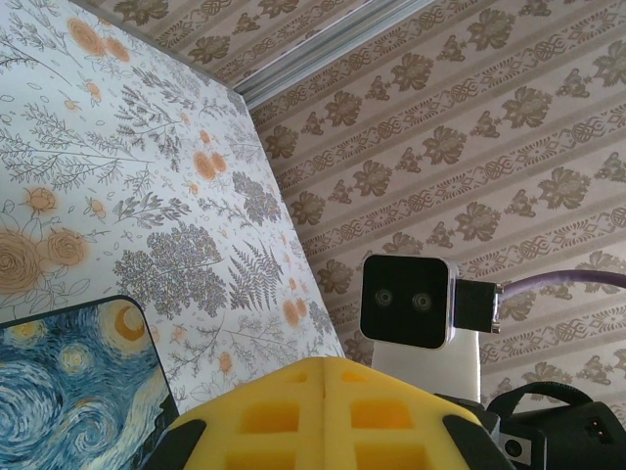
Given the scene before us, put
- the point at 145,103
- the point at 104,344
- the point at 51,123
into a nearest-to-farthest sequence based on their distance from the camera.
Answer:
the point at 104,344 → the point at 51,123 → the point at 145,103

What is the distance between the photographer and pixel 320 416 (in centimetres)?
6.4

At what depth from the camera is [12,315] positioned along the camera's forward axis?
233mm

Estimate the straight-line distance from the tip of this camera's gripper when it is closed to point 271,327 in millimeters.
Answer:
413

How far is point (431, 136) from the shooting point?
65.3 cm

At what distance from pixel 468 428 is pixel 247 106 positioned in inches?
29.64

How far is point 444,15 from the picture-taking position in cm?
63.7

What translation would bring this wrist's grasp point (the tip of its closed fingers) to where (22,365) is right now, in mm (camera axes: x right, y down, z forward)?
(-127, 21, 67)

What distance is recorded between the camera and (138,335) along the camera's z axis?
21.8 cm

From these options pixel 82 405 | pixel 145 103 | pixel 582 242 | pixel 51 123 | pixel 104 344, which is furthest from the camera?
pixel 582 242

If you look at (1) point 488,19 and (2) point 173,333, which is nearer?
(2) point 173,333

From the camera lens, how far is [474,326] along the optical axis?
0.172 m

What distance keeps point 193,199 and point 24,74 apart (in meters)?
0.190

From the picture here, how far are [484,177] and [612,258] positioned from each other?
0.729 ft

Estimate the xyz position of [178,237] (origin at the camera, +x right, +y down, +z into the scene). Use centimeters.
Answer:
(-14.4, 0.2, 39.9)

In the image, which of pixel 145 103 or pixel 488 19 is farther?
pixel 488 19

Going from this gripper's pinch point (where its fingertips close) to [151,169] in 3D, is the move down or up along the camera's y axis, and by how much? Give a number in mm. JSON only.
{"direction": "up", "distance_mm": 104}

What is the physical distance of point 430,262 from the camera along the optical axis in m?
0.174

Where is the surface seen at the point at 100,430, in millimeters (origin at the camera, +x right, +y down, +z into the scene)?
(-103, 92, 179)

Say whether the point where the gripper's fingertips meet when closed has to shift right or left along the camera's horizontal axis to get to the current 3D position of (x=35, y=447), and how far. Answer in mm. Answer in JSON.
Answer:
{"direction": "left", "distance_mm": 116}

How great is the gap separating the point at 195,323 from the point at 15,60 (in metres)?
0.267

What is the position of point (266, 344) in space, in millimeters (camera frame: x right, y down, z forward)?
(-61, 133, 469)

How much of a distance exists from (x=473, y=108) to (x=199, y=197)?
1.531 ft

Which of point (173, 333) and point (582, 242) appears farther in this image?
point (582, 242)

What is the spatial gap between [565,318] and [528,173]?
0.237m

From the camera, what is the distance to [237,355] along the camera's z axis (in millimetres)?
410

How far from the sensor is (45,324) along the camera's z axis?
0.175m
